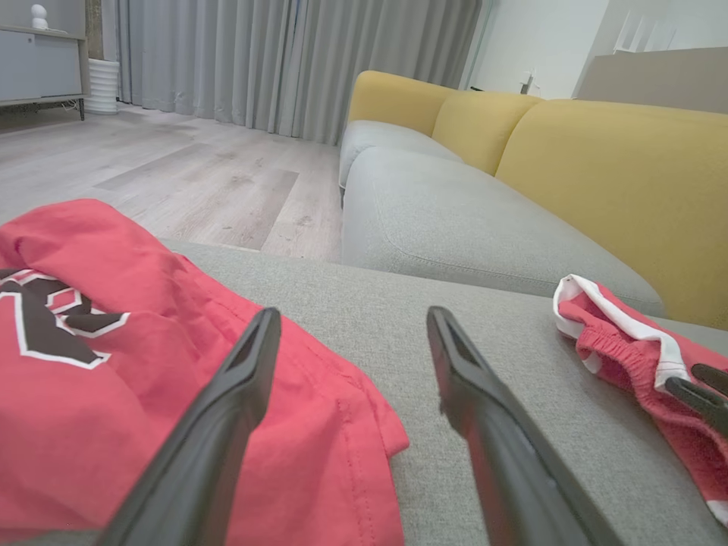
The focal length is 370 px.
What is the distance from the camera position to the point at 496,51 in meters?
2.60

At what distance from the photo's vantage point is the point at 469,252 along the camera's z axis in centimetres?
62.1

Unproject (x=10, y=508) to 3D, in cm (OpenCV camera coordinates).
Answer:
(-11.3, 7.5, 10.6)

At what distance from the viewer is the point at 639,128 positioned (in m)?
0.92

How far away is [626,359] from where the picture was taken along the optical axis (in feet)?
0.81

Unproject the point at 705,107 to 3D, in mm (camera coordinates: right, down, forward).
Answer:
(974, -474, 1062)

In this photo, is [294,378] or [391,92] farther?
[391,92]

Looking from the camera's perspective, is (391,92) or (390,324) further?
(391,92)

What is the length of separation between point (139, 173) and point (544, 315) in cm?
179.5

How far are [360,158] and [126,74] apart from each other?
9.420ft

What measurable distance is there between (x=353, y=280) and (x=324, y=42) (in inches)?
132.82

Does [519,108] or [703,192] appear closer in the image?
[703,192]

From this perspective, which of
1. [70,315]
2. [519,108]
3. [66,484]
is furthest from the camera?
[519,108]

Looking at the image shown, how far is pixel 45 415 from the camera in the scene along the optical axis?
118 mm

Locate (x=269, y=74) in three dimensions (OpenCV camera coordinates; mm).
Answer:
(-805, -1695, 3194)

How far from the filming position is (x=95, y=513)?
0.11 meters

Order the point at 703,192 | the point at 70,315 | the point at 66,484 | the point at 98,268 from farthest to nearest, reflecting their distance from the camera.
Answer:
the point at 703,192 > the point at 98,268 > the point at 70,315 > the point at 66,484

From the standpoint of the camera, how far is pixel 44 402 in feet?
0.40

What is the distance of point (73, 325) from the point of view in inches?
6.46

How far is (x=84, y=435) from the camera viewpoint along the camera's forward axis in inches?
4.69

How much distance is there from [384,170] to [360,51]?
8.601 ft

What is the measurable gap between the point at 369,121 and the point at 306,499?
2.56 m

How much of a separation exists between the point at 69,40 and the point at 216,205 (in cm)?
159.9
